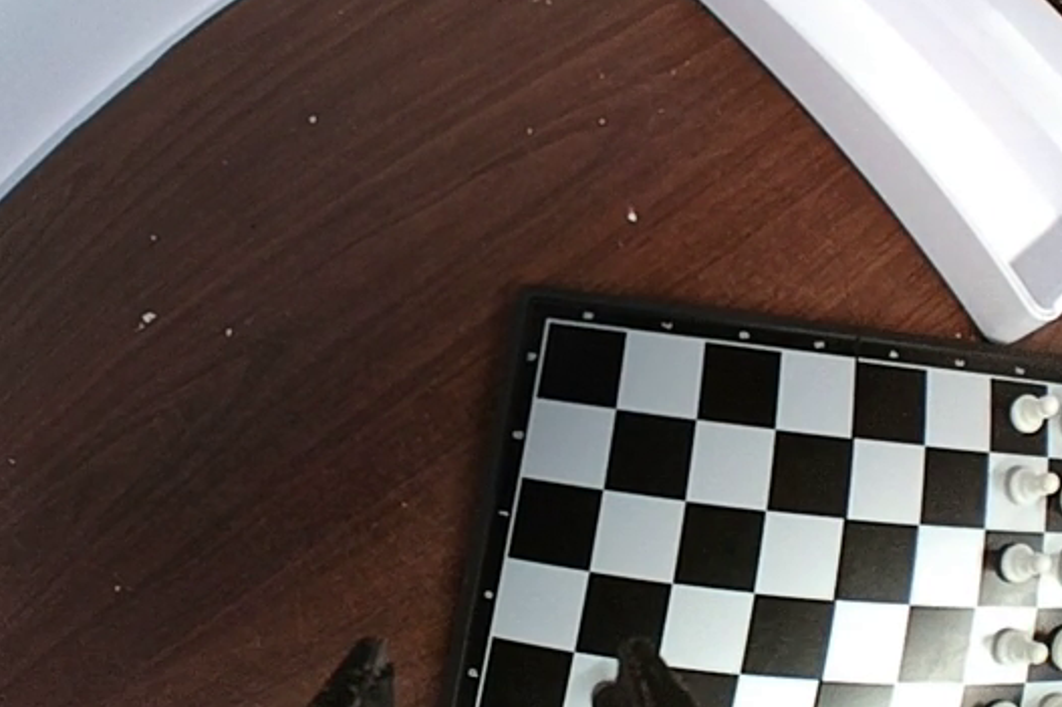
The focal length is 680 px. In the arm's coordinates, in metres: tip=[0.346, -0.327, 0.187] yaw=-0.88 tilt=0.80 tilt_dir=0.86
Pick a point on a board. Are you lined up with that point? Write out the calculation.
Board: at (758, 496)
Going straight down, the gripper lands at: (577, 608)
Offset right in the image: about 0.069 m
Offset up in the image: about 0.039 m
Image right, in the arm's axes = (cos(yaw), sin(yaw)) = (cos(-0.88), sin(-0.88)) = (0.637, -0.771)
Image up, in the arm's axes = (-sin(yaw), cos(yaw)) = (0.771, 0.637)
Move = offset right * image right + offset up * image up = 0.069 * (0.637, -0.771) + 0.039 * (0.771, 0.637) = (0.074, -0.028) m
Target = tip + move = (0.346, -0.327) + (0.074, -0.028) = (0.420, -0.355) m
Distance to move = sqrt(0.074^2 + (-0.028)^2) = 0.079 m
Lined up (within 0.02 m)? 0.079 >= 0.02, so no
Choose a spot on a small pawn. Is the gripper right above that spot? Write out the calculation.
Small pawn: at (1024, 562)
Going straight down, the gripper lands at: (577, 608)
Offset right in the image: about 0.180 m
Offset up in the image: about -0.001 m
Image right, in the arm's axes = (cos(yaw), sin(yaw)) = (cos(-0.88), sin(-0.88)) = (0.637, -0.771)
Image up, in the arm's axes = (-sin(yaw), cos(yaw)) = (0.771, 0.637)
Move = offset right * image right + offset up * image up = 0.180 * (0.637, -0.771) + (-0.001) * (0.771, 0.637) = (0.114, -0.139) m
Target = tip + move = (0.346, -0.327) + (0.114, -0.139) = (0.460, -0.466) m
Distance to move = sqrt(0.114^2 + (-0.139)^2) = 0.180 m
Lined up (within 0.02 m)? 0.180 >= 0.02, so no
